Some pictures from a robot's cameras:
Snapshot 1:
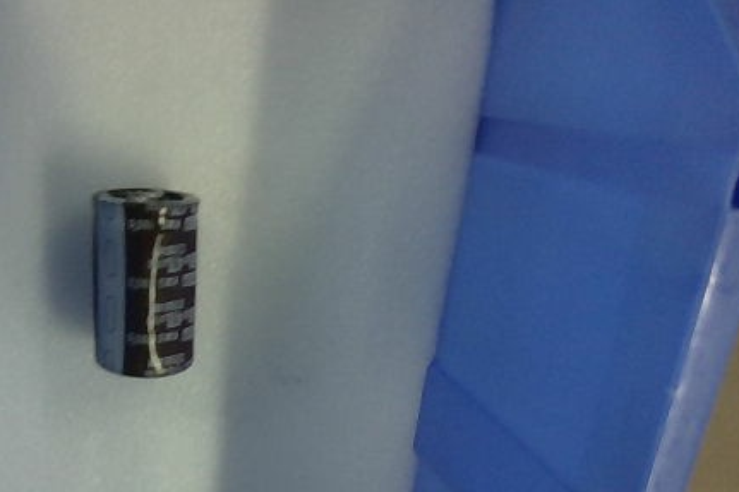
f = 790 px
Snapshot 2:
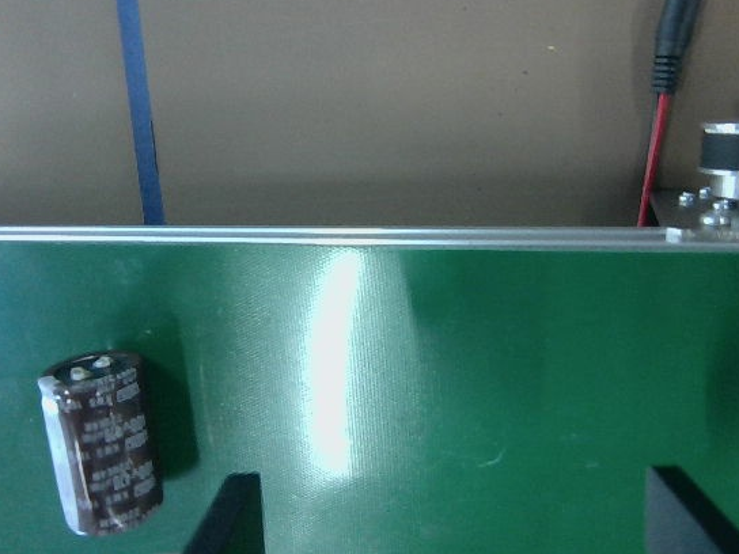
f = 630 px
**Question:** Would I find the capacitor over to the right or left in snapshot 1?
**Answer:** Left

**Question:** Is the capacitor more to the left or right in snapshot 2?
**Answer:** Left

